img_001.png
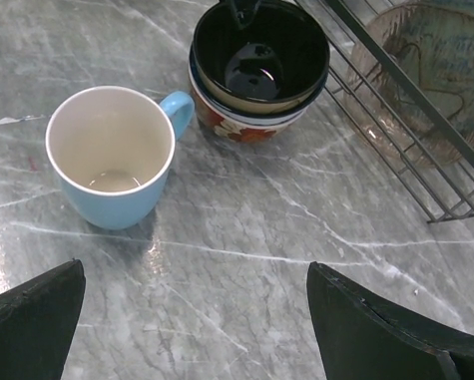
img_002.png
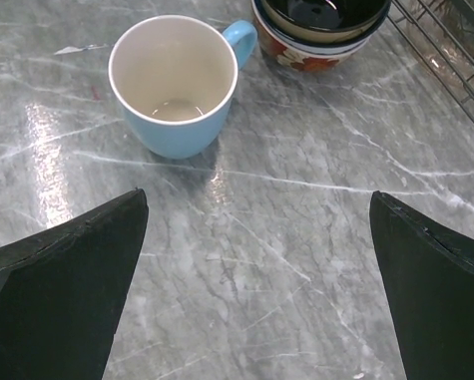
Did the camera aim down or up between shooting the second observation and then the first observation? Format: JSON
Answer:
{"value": "up"}
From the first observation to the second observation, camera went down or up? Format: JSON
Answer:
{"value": "down"}
